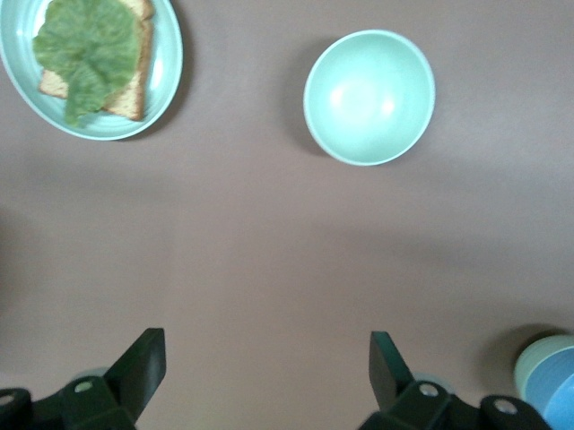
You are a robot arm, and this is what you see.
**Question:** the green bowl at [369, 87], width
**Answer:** around 13.4 cm

